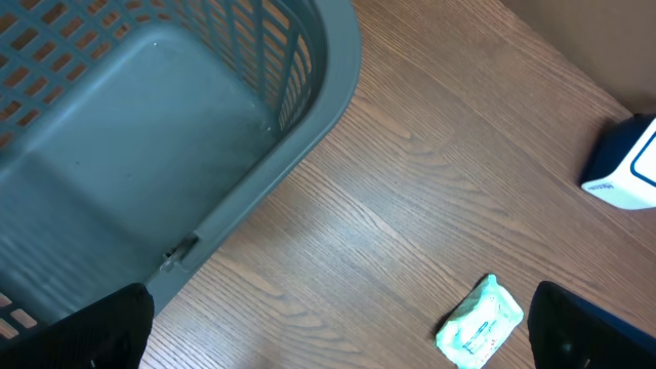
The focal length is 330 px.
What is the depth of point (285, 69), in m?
0.29
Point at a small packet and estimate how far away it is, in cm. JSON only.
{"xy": [479, 326], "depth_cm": 44.8}
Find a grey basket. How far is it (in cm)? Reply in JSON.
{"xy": [174, 96], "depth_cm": 43.9}
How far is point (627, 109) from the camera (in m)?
0.52
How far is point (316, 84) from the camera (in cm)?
18.9
